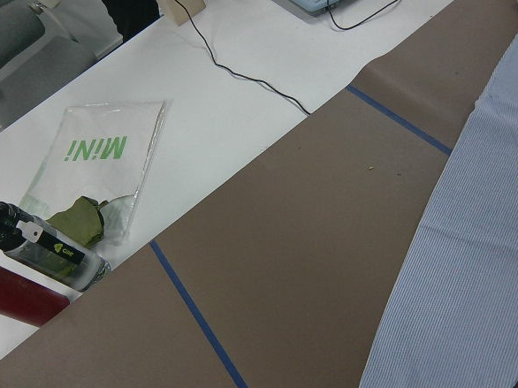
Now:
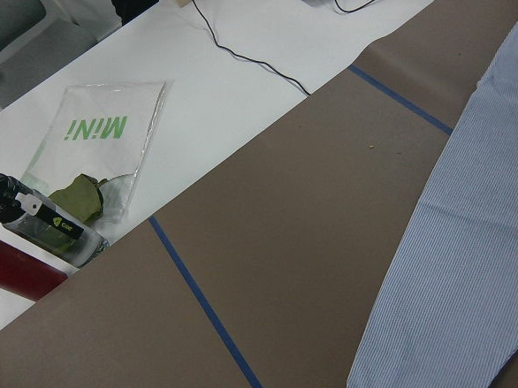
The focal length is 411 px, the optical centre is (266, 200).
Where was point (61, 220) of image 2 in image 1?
[62, 246]
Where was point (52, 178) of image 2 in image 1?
[53, 199]
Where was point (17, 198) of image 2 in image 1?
[18, 226]
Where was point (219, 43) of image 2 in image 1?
[217, 62]
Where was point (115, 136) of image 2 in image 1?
[115, 157]
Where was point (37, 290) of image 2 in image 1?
[39, 316]
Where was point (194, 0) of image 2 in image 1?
[191, 18]
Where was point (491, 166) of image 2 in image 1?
[492, 187]
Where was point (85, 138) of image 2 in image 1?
[85, 159]
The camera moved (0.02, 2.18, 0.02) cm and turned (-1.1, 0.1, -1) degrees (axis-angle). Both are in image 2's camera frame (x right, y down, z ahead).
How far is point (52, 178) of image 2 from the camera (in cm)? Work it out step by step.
In image 1: (53, 199)
Lens distortion: small
With the camera's turn undone = (53, 199) rotated by (1.1, -0.1, 1) degrees = (52, 187)
Shift in y = 187 - 178 = 9 px, too small to triangulate
Estimated depth ≈ 87.2 cm
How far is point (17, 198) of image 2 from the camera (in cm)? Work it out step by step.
In image 1: (18, 226)
Lens distortion: small
With the camera's turn undone = (18, 226) rotated by (1.1, -0.1, 1) degrees = (17, 214)
Shift in y = 214 - 198 = 16 px
Pixels from centre = 214 - 200 = 14 px
Depth = (focal length * move down - pixels from centre * move ahead) / shift = (411 * 2.18 - 14 * 0.02) / 16 = (895.98 - 0.28) / 16 = 895.7 / 16 = 56.0 cm
